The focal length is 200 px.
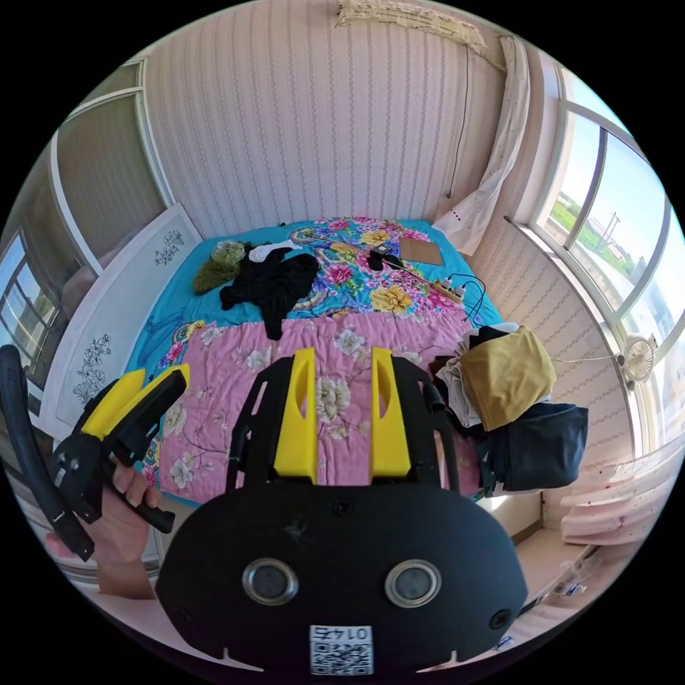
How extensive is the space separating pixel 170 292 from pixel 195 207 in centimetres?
77.6

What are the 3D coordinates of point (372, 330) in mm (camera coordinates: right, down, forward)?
(115, -85, 827)

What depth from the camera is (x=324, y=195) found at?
1.252 meters

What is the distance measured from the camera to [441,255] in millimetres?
1134

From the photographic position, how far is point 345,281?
0.999 meters

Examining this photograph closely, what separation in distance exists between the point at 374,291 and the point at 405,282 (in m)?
0.186

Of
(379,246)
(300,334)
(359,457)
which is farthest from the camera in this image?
(379,246)

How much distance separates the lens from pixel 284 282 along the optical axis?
0.950 meters

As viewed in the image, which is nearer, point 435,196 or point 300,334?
point 300,334

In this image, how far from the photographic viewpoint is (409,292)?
95.3cm

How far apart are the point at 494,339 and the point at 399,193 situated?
1424mm

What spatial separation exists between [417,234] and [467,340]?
1.121m

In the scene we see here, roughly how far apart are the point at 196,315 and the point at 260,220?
98.0 cm

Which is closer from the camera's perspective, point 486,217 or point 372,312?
point 372,312

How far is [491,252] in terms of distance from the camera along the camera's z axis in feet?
4.313

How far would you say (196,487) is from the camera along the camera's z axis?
0.498 metres

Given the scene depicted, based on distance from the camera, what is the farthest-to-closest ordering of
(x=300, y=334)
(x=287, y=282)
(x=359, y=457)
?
(x=287, y=282)
(x=300, y=334)
(x=359, y=457)

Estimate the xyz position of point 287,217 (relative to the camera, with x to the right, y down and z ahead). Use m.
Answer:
(-0.462, -1.065, 1.380)

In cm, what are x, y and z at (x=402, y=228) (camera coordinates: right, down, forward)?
(43.7, -90.9, 131.0)

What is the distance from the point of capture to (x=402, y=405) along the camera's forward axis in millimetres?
80

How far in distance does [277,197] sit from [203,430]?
158.2cm

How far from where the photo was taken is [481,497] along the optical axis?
1.596ft
